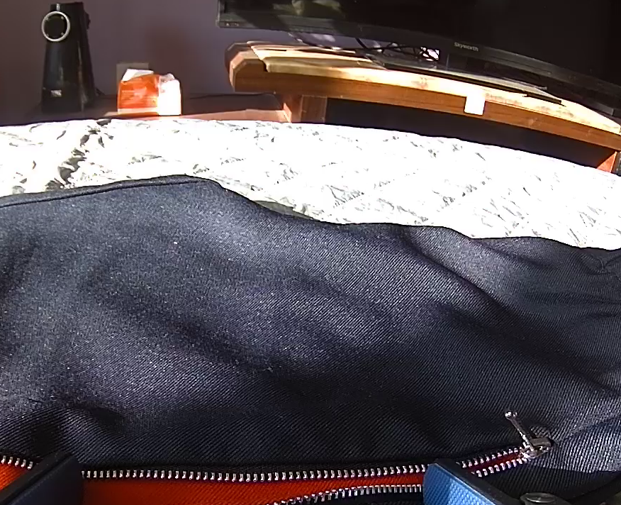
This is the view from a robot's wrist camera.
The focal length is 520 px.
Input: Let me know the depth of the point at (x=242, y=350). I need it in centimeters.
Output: 20 cm
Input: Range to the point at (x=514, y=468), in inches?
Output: 6 in
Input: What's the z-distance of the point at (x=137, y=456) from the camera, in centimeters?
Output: 14 cm
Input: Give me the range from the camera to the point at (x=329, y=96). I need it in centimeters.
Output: 94 cm
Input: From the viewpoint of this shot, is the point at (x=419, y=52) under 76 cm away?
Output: No
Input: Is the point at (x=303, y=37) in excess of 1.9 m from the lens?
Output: No
